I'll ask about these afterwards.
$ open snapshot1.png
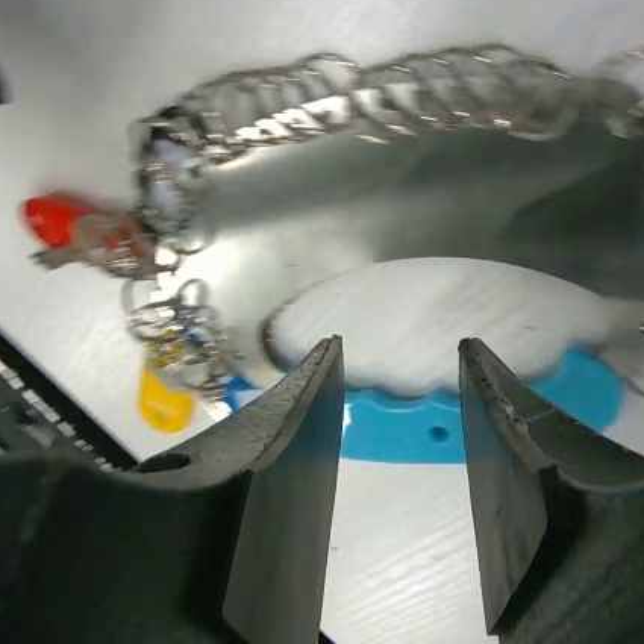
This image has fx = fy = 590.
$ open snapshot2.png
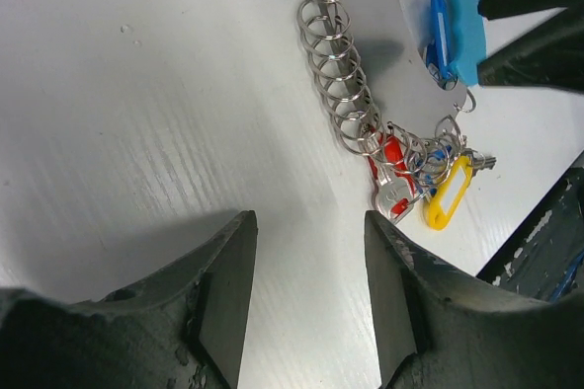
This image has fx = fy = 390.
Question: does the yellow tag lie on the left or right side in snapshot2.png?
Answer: Right.

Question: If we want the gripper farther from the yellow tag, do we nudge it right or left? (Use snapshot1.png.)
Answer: Right.

